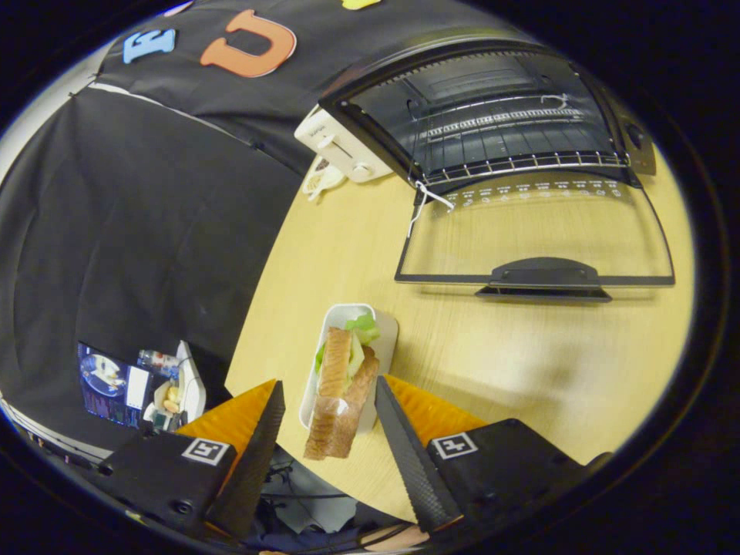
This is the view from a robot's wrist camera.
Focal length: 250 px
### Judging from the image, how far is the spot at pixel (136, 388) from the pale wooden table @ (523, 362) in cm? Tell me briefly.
Looks like 128.0 centimeters.

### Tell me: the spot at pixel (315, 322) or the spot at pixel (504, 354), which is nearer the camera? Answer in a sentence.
The spot at pixel (504, 354) is in front.

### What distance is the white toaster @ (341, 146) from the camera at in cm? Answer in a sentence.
That's 34.0 centimeters.

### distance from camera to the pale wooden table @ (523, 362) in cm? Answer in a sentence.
I'd estimate 17.8 centimeters.

